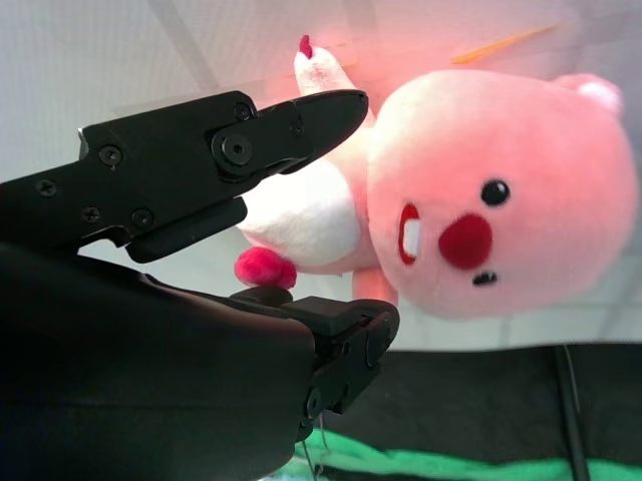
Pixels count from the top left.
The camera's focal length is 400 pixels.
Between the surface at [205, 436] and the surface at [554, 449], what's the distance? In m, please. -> 0.689m.
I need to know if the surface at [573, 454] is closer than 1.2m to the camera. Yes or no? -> Yes.
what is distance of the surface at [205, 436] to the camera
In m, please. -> 0.070m.
